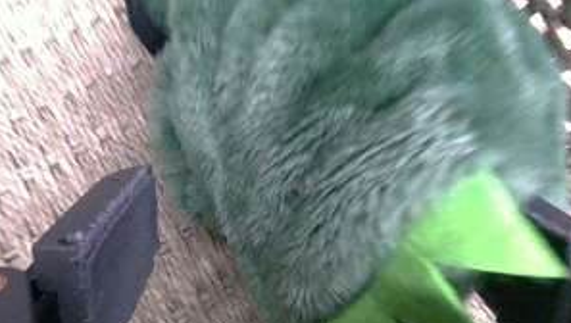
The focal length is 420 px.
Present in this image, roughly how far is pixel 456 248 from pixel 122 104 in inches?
5.71

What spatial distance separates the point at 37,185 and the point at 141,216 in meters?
0.095

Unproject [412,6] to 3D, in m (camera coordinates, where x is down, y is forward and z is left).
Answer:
(-0.033, 0.092, -0.027)

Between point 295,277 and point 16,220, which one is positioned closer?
point 295,277

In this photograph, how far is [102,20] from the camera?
17.8cm

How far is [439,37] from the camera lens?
0.088 meters

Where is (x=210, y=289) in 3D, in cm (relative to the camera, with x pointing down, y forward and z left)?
(4.8, 15.5, 2.8)

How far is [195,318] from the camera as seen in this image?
0.499ft

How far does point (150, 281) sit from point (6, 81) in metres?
0.102

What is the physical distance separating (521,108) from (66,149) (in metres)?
0.155

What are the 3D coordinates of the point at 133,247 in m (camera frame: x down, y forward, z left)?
(0.018, 0.084, 0.031)

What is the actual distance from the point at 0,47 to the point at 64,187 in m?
0.068

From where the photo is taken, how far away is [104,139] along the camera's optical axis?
16.5 cm

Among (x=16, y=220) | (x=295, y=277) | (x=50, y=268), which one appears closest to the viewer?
(x=50, y=268)

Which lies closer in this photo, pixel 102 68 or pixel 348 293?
pixel 348 293

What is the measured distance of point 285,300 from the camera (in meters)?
0.092

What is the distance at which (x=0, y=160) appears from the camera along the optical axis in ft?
0.516

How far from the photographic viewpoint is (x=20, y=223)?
0.499ft

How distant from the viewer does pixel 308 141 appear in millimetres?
91

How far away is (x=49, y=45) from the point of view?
6.78 inches

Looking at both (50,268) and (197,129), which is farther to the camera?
(197,129)

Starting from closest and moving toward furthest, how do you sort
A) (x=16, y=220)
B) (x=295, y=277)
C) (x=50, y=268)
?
(x=50, y=268) → (x=295, y=277) → (x=16, y=220)

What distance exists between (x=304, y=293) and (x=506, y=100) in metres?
0.056
